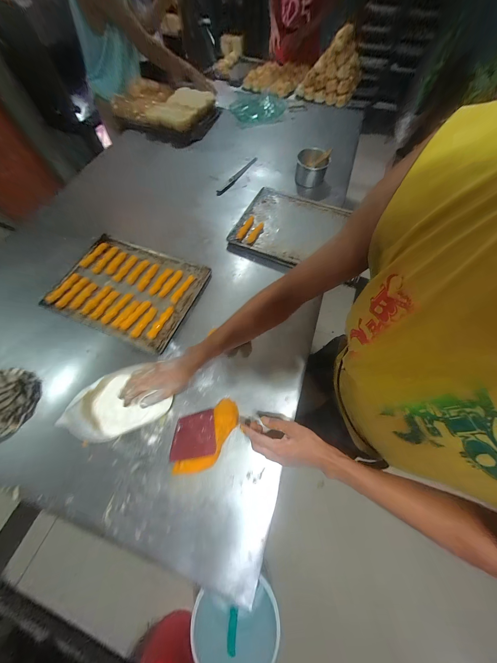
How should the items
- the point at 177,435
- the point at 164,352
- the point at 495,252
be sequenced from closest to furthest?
the point at 495,252 → the point at 177,435 → the point at 164,352

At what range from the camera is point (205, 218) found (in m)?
0.805

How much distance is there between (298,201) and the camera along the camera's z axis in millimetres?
832

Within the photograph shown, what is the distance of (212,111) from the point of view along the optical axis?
1.106 meters

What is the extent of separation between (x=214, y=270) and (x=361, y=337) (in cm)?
53.5

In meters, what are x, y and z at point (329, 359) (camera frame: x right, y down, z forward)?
(0.274, 0.096, 0.709)

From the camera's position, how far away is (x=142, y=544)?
42.1cm

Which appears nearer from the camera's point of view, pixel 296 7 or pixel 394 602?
pixel 394 602

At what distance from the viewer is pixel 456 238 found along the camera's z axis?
0.573ft

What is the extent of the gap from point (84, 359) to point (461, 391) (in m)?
0.764

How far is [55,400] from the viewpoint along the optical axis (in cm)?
53.7

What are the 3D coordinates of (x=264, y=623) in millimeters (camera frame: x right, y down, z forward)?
(62, 1167, 835)

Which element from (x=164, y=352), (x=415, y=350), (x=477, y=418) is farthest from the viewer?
(x=164, y=352)

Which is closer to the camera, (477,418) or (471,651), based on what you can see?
(477,418)

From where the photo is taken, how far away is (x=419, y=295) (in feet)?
0.678

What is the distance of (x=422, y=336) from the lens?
0.698 feet

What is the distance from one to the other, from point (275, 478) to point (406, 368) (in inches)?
14.80

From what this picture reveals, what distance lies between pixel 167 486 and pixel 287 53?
8.154 ft

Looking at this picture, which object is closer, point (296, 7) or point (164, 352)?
point (164, 352)

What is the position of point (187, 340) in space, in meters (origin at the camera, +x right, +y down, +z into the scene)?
(-0.189, 0.029, 0.650)

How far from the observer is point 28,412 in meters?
0.521

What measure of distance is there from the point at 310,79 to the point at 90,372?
2.084 m

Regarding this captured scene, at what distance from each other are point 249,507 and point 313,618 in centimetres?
149.5
